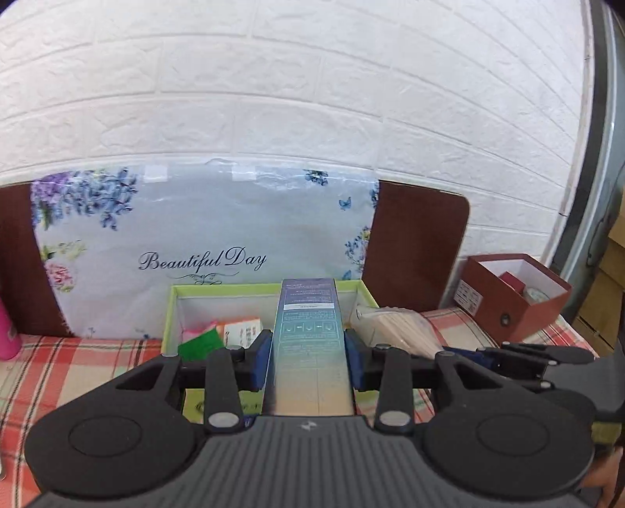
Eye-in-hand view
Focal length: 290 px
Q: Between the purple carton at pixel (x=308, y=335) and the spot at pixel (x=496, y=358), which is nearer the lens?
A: purple carton at pixel (x=308, y=335)
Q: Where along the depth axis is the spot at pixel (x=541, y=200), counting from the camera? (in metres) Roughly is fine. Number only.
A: 0.56
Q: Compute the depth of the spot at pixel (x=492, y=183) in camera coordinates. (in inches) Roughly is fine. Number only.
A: 19
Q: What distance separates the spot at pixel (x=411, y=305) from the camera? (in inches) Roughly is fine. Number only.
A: 21
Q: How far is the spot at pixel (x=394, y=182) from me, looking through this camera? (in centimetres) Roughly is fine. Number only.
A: 40
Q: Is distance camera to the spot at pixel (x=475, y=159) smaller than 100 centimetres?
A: Yep.
